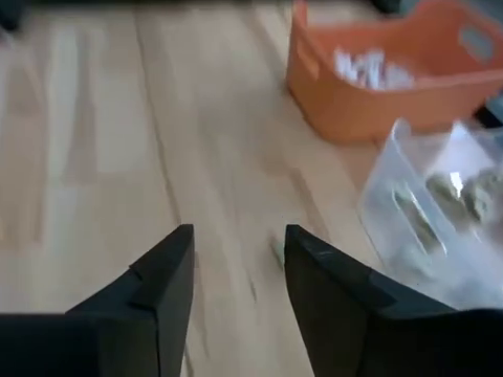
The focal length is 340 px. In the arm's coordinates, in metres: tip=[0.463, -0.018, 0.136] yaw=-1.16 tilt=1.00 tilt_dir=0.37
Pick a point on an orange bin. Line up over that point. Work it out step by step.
Orange bin: at (450, 45)
Spot straight below the gripper: (217, 345)
Error right in the picture: about 0.256 m
Error up in the picture: about 0.299 m
Picture right, in the arm's axes = (cos(yaw), sin(yaw)) = (cos(-1.16), sin(-1.16)) = (0.399, -0.917)
Picture up, in the arm's axes = (-sin(yaw), cos(yaw)) = (0.917, 0.399)
Move = error right * picture right + error up * picture up = 0.256 * (0.399, -0.917) + 0.299 * (0.917, 0.399) = (0.376, -0.115) m
Goal = tip + move = (0.463, -0.018) + (0.376, -0.115) = (0.839, -0.133) m
Distance to move = sqrt(0.376^2 + (-0.115)^2) = 0.393 m
Lined up to begin with (within 0.02 m)? 0.393 >= 0.02, so no
